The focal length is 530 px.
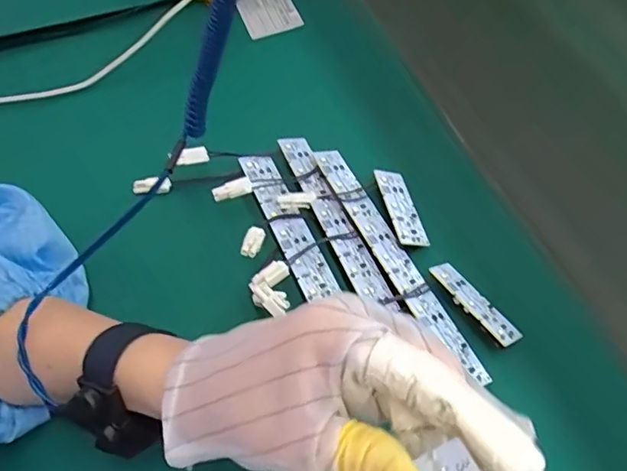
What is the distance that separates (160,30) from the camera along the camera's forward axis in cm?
44.6

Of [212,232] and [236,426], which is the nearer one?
[236,426]

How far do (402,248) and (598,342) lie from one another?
0.133 m

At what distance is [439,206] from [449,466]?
9.35 inches

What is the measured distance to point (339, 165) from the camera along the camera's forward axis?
1.276 feet

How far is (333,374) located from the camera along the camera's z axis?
0.191 m

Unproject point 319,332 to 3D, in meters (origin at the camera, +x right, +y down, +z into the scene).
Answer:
(0.002, 0.035, 0.191)

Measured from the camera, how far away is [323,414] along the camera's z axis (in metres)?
0.189

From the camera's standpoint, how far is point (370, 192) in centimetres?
38.0

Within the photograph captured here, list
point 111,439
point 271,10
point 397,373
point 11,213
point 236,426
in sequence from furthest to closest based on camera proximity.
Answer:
1. point 271,10
2. point 11,213
3. point 111,439
4. point 236,426
5. point 397,373

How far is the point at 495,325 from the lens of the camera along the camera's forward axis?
32.1 centimetres

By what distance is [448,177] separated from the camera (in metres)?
0.404

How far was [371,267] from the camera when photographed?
1.155ft

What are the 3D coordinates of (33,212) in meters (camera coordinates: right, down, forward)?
(-0.178, -0.014, 0.339)

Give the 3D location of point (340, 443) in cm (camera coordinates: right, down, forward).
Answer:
(0.9, 7.2, 18.4)

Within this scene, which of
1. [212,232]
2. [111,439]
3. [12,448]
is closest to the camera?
[111,439]

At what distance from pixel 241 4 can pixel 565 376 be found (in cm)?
42.0

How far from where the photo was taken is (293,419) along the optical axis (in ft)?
0.618

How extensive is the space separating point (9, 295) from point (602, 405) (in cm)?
34.1

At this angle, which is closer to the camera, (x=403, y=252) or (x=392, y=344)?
(x=392, y=344)

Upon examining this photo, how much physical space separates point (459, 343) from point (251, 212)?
167 mm

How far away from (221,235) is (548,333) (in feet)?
0.756

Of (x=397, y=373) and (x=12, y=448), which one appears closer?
(x=397, y=373)
